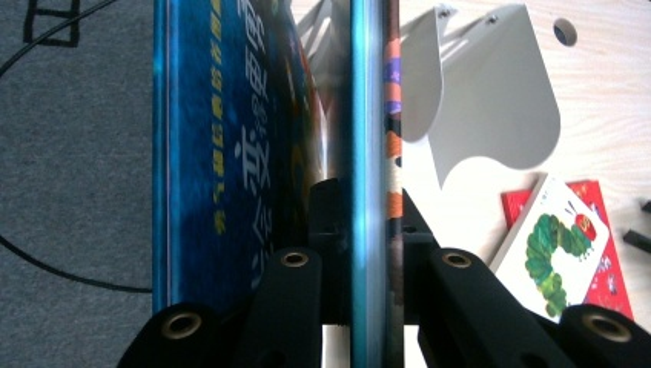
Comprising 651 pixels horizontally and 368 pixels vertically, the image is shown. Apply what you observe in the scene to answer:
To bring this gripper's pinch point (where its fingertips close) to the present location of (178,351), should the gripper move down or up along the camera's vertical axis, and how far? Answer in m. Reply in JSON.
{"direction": "down", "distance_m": 0.020}

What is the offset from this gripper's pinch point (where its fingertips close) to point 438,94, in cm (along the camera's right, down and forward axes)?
(8.2, -7.9, 15.6)

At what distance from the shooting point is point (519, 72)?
11.25 inches

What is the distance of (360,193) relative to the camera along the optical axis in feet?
0.219

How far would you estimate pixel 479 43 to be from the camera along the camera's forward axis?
0.315 metres

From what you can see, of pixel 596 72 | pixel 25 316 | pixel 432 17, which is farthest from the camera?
pixel 25 316

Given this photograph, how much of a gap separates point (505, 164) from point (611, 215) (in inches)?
12.80

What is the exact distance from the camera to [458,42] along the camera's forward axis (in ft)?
1.057

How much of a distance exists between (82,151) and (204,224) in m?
0.994

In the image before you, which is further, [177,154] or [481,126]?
[481,126]

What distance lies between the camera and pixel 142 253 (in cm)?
86.9

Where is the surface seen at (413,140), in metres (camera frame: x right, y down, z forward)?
(0.084, -0.040, 0.310)

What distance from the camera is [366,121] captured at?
6.8 cm

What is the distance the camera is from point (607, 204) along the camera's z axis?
0.502 meters

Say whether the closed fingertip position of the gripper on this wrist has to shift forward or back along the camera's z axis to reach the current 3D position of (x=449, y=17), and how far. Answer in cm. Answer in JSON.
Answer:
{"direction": "forward", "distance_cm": 16.2}

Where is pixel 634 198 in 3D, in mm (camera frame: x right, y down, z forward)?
(492, 24, 522)

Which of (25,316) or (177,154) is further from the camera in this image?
(25,316)

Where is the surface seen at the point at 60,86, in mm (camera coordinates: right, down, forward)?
(-700, -258, 876)

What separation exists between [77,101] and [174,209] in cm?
104.6

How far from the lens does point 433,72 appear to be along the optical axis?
0.271m

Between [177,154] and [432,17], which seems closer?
[177,154]

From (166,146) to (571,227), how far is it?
52.2cm

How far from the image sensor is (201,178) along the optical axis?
0.084m

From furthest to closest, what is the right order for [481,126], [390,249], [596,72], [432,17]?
[596,72] > [481,126] > [432,17] > [390,249]

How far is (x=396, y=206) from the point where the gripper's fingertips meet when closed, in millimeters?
47

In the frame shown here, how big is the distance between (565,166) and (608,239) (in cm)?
11.9

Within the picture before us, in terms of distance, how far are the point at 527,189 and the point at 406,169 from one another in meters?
0.190
